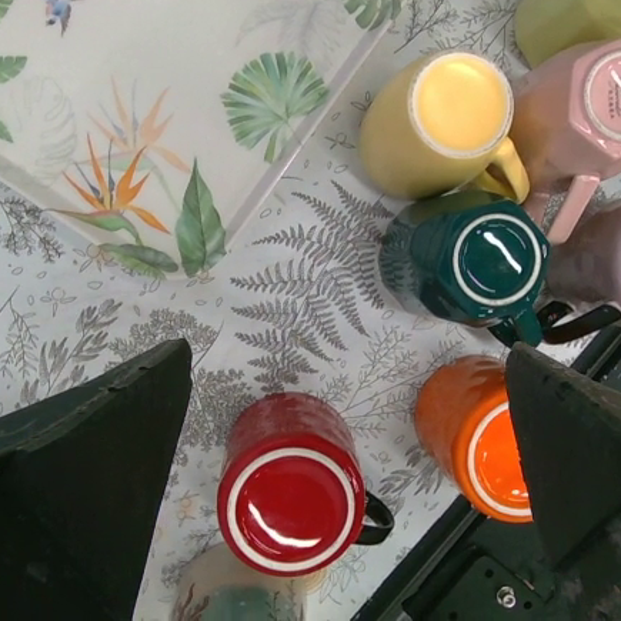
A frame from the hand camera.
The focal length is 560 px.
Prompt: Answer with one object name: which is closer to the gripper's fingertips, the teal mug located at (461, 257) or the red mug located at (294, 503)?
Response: teal mug

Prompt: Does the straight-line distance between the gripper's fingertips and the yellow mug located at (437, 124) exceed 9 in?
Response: nope

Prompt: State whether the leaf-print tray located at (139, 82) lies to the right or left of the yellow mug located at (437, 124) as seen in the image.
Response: left

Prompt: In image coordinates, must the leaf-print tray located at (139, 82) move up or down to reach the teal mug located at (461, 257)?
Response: down

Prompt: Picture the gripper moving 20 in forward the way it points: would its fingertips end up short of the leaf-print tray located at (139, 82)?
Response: nope

